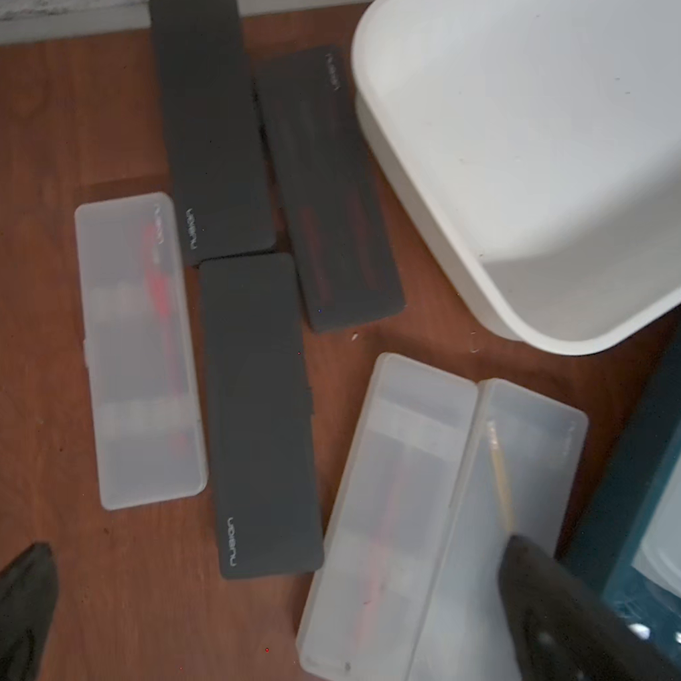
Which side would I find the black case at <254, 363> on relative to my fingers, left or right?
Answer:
left
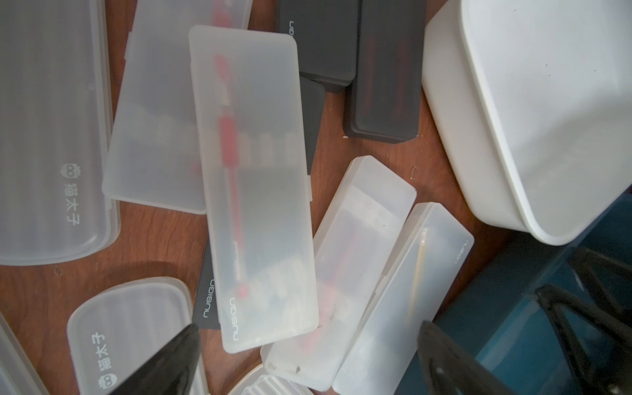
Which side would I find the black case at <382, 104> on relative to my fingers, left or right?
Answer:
right
